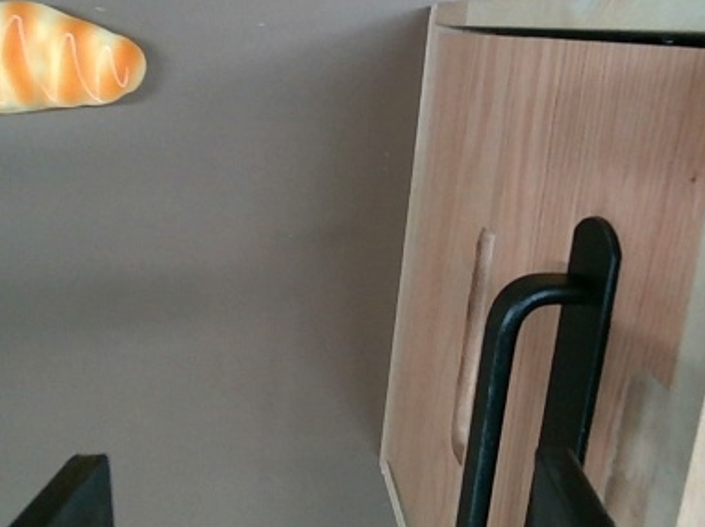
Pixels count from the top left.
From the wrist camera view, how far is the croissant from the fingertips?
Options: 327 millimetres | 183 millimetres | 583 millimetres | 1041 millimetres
327 millimetres
